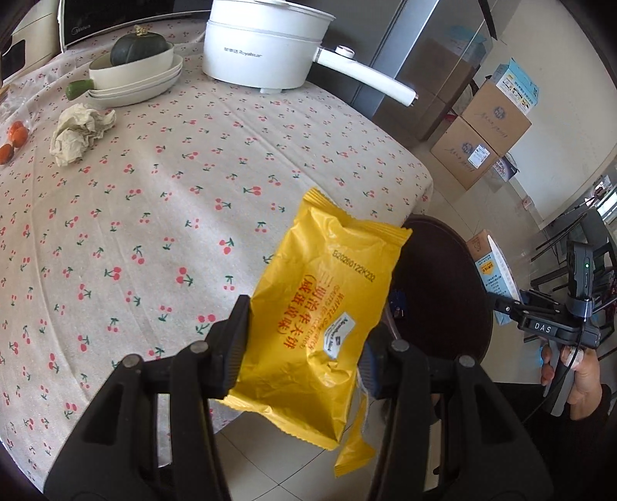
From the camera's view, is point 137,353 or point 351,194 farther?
point 351,194

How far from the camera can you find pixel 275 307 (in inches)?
4.00

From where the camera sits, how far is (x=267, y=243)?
0.198 m

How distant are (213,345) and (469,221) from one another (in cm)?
123.0

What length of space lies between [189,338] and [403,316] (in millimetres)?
488

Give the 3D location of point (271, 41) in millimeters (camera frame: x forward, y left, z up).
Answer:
(268, 42, 312)

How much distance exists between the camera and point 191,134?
0.819 ft

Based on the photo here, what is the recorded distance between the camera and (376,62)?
41.5cm

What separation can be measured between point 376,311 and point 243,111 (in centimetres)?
33.0

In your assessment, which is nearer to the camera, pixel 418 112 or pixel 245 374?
pixel 245 374

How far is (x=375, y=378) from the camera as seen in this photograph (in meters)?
0.071

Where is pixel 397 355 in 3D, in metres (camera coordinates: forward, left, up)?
(0.073, -0.036, -0.041)

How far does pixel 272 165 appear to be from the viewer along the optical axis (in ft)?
0.836

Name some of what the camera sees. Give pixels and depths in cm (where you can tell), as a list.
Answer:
- crumpled paper ball [79, 133]
- cherry-print tablecloth [154, 200]: 19.7 cm
- white electric pot [266, 50]: 28.1 cm
- long handle [366, 77]: 34.7 cm
- green squash [139, 48]
- torn yellow strip [353, 443]

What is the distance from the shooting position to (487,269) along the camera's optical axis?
0.217 m

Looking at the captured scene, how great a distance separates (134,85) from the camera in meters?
0.218

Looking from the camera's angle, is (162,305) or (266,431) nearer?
(162,305)

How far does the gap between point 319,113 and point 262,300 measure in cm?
36.9
